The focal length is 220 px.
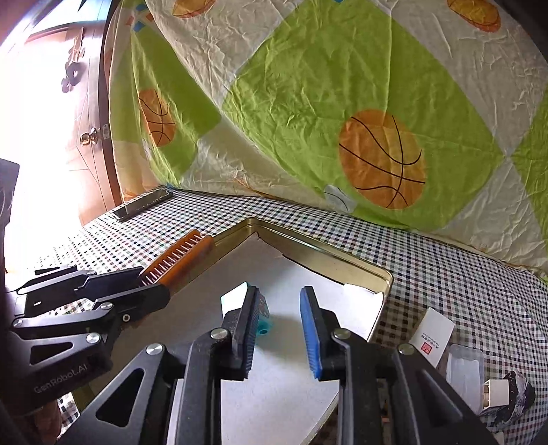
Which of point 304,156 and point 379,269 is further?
point 304,156

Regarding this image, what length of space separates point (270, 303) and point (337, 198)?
9.63 inches

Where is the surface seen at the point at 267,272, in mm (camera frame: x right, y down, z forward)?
(-8, 61, 258)

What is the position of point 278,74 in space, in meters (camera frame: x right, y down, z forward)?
(0.006, -0.251, 0.300)

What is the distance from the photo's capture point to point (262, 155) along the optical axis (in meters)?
0.408

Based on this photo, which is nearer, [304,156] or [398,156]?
[398,156]

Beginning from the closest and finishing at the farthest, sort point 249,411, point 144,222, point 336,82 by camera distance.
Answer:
point 249,411 → point 336,82 → point 144,222

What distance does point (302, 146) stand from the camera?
0.352m

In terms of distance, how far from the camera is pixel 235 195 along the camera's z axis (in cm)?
49.1

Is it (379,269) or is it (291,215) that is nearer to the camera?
(379,269)

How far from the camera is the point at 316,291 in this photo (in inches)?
9.25

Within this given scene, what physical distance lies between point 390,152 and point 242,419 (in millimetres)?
378

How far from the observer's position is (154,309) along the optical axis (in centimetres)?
11.4

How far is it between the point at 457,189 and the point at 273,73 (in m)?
0.364

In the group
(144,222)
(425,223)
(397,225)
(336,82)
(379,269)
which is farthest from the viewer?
(144,222)

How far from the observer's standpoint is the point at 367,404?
40 mm

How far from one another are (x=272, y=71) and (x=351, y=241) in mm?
318

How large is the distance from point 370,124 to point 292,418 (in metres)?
0.373

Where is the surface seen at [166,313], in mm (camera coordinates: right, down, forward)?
(-115, 95, 193)

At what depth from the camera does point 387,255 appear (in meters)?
0.299

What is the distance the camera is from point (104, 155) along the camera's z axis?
0.544 metres

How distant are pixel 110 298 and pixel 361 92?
374mm

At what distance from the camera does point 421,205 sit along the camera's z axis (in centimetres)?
30.2
